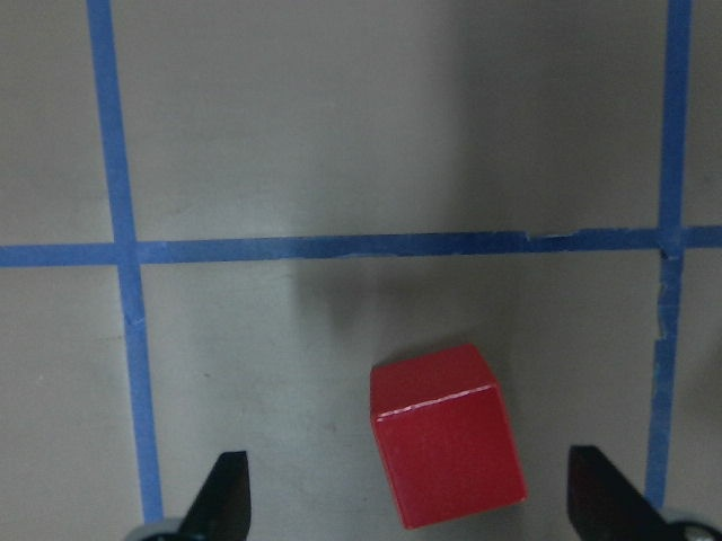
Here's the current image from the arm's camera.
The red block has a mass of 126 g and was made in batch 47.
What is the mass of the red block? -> 126 g
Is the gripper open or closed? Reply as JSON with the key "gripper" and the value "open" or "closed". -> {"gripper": "open"}
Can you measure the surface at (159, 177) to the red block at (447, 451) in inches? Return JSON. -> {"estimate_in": 6.4}
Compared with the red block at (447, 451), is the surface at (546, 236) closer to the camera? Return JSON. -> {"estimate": false}
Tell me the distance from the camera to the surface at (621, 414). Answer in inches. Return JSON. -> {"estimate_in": 9.4}
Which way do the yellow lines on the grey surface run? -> The lines are blue, not yellow, and they run both across and up and down the photo.
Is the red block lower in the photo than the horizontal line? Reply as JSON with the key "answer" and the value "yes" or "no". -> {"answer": "yes"}
